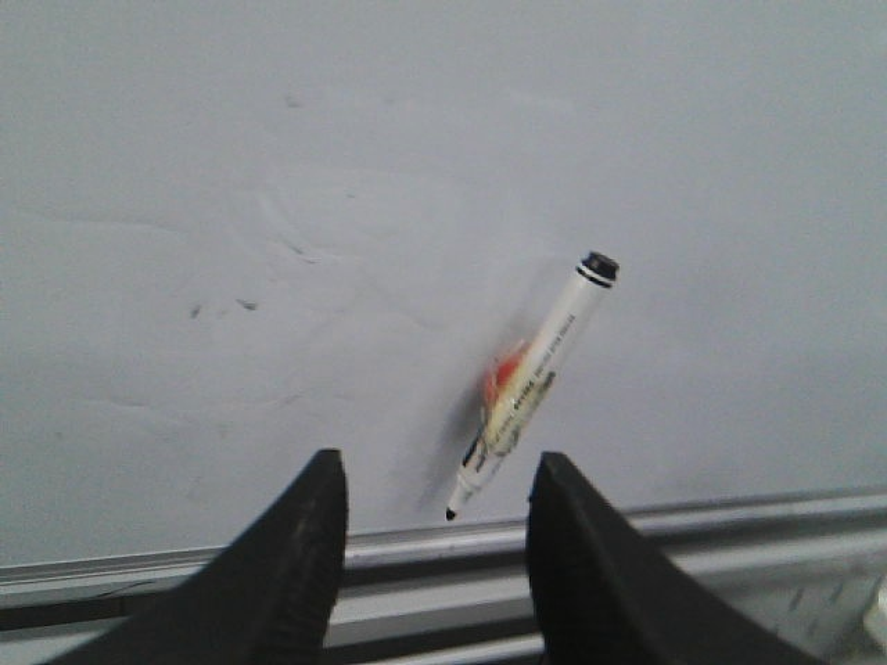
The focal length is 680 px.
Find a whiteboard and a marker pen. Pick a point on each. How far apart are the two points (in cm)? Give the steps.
Whiteboard: pixel (284, 215), depth ≈ 23.4 cm
Marker pen: pixel (519, 381), depth ≈ 27.4 cm
Difference across the image ≈ 10.5 cm
Depth difference = 27.4 - 23.4 = 4.0 cm
Total distance = √(difference across the image² + depth difference²) = √(10.5² + 4.0²) = 11.2 cm
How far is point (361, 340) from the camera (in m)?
0.27
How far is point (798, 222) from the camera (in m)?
0.31
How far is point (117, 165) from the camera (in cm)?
21.2
